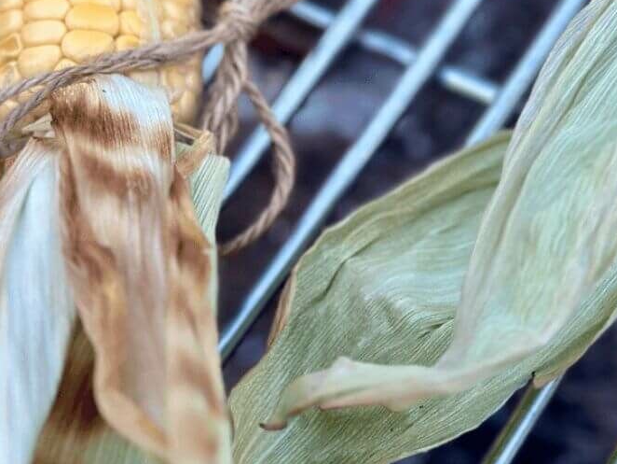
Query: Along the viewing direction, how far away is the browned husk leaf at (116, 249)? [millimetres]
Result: 343 mm
